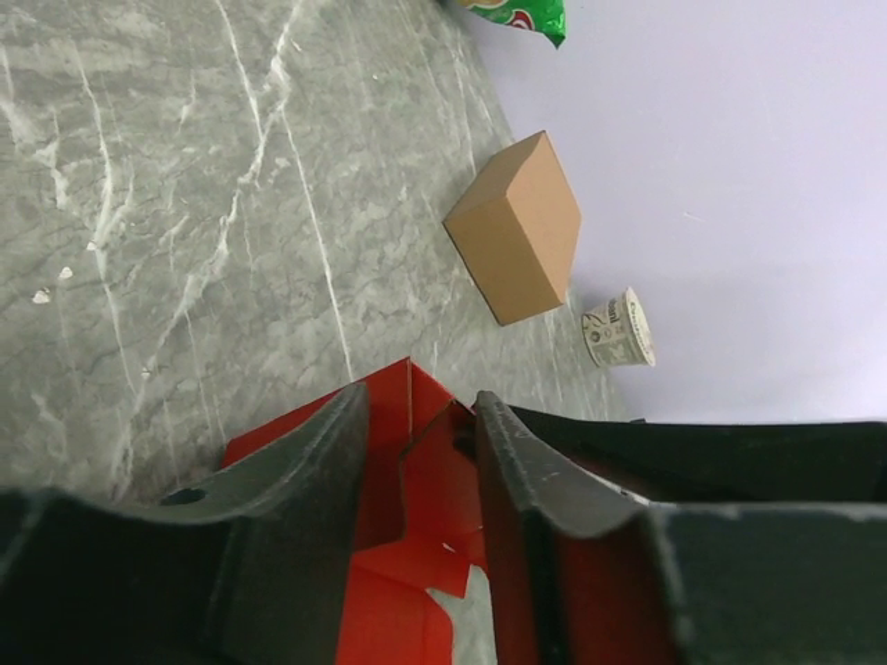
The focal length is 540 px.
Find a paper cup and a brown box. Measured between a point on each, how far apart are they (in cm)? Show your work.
Paper cup: at (614, 326), depth ~ 58.2 cm
Brown box: at (513, 227), depth ~ 36.6 cm
Difference in the image plane ~ 15.1 cm
Depth difference = 58.2 - 36.6 = 21.6 cm
Straight-line distance = sqrt(difference in the image plane**2 + depth difference**2) = sqrt(15.1**2 + 21.6**2) = 26.4 cm
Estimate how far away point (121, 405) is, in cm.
16.3
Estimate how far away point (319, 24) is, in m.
0.320
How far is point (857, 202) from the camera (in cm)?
53.5
